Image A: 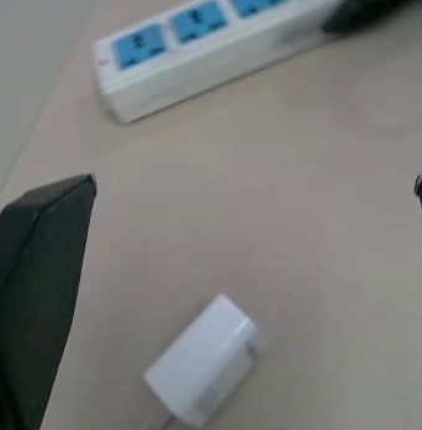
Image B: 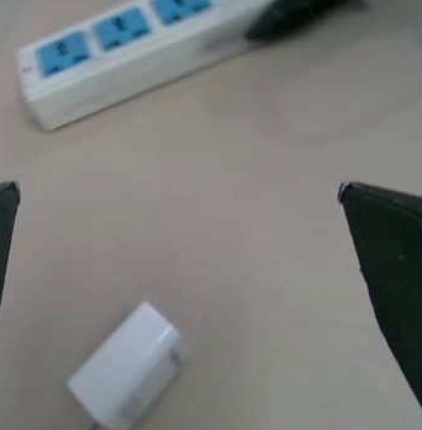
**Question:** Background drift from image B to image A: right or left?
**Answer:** Right

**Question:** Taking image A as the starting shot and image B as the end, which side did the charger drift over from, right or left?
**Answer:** Right

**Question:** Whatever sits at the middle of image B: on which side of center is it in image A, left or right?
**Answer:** Right

